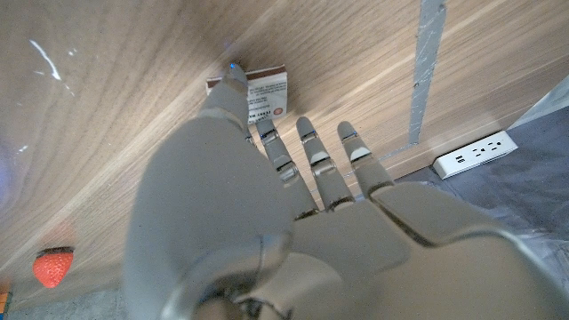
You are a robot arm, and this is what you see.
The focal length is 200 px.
distance from camera to pixel column 515, row 43	169 mm
distance to pixel column 391, row 50 minus distance to pixel column 273, row 42	28 mm
pixel column 512, row 72 / pixel column 515, row 43 distance	55 mm
camera-to-pixel column 45, row 203 distance	166 mm
